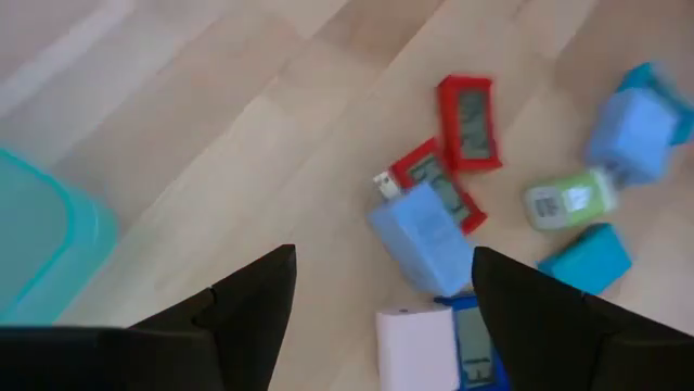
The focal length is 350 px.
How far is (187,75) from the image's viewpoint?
0.647 feet

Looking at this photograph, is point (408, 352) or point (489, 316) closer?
point (489, 316)

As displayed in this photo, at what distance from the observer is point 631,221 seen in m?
0.261

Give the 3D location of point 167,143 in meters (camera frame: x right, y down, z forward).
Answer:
(-0.100, -0.030, 0.191)

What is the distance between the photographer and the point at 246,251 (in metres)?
0.195

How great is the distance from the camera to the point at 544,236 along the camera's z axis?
24.2cm

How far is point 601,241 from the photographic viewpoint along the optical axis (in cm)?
23.4

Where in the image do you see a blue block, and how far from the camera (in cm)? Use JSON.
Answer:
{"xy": [424, 234], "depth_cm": 17.6}

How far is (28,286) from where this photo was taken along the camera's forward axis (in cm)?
17.0

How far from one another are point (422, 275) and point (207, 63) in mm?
170

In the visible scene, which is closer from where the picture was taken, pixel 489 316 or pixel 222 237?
pixel 489 316

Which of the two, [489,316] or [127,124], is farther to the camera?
[127,124]

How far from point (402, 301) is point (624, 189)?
0.194 m

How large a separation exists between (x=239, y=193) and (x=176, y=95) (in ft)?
0.213

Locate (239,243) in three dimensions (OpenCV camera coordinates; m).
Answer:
(-0.062, 0.025, 0.195)

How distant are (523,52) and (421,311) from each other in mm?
198

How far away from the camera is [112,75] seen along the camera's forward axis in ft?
0.617

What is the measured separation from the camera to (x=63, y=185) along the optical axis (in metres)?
0.177
